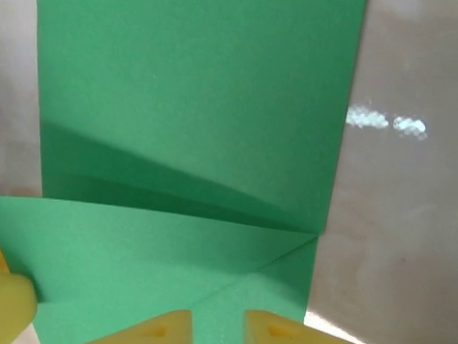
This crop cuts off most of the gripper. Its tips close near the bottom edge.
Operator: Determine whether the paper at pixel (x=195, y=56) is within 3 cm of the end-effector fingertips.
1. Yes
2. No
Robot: 2
